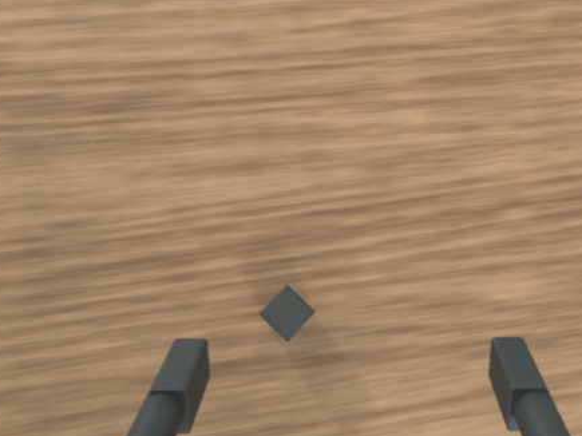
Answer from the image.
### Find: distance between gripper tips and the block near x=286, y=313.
0.180 m

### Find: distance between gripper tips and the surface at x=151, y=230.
0.246 m

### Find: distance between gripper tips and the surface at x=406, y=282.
0.223 m

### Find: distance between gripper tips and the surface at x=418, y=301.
0.224 m

